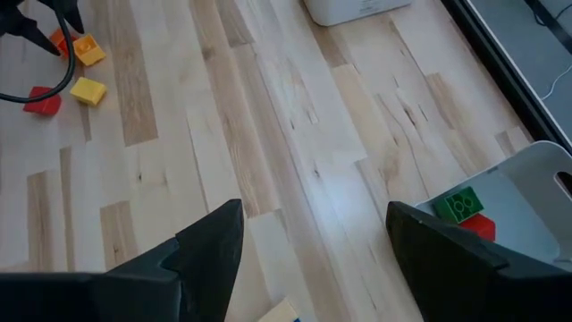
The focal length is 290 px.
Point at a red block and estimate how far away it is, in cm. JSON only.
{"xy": [477, 224], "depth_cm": 34.0}
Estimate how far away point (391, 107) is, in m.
0.415
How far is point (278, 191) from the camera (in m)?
0.374
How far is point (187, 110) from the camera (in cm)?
41.5
